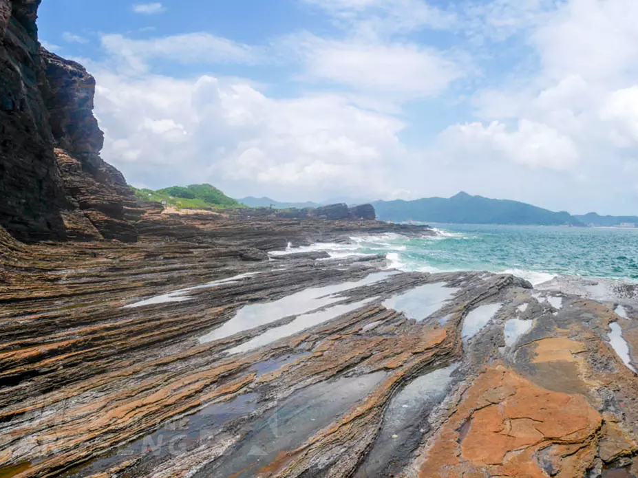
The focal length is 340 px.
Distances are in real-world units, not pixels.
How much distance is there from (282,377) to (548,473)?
847 centimetres

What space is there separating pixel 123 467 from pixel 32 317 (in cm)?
1059

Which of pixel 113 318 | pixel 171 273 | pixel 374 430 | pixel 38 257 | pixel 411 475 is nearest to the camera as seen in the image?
pixel 411 475

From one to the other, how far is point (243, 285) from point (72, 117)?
46.3m

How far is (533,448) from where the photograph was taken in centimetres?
879

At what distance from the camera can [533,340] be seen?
16.9m

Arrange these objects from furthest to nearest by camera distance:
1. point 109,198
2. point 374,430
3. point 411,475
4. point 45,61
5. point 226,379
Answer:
point 45,61, point 109,198, point 226,379, point 374,430, point 411,475

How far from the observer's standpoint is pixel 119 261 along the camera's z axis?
27269 millimetres

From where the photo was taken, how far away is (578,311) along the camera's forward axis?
71.8ft

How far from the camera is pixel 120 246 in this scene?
3125 centimetres

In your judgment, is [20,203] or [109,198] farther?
[109,198]

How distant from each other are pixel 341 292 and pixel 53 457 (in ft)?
64.1

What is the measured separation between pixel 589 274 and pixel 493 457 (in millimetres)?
41235

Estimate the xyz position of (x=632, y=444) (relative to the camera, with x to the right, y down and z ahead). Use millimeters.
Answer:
(8428, 5525, 8976)

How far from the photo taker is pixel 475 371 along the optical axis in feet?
44.8

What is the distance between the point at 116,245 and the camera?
31.4 metres

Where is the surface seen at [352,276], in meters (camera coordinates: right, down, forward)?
(3.19, 3.57, 32.57)

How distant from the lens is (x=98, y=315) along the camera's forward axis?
55.4ft

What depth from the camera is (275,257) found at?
42.0m

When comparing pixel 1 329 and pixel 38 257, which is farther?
pixel 38 257

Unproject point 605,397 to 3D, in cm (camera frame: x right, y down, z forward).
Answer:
(971, 538, 1132)

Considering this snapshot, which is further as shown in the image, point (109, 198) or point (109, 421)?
point (109, 198)

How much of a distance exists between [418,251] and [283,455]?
56.4 metres
